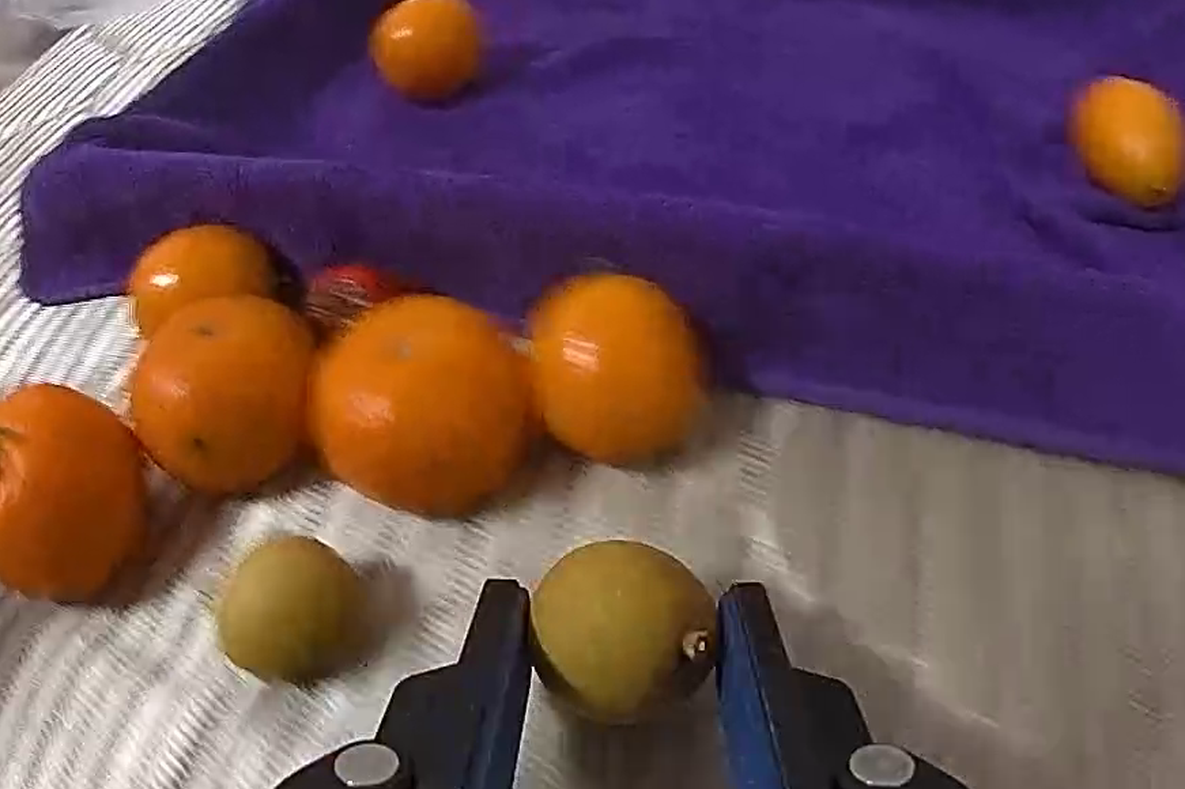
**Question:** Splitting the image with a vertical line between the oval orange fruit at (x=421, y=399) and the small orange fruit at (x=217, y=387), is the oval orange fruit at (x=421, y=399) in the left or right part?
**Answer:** right

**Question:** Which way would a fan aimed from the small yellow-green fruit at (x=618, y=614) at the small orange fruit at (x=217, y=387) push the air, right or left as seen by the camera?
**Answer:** left

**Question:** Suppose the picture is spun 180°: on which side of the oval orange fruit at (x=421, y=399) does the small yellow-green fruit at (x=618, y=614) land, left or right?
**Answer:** left

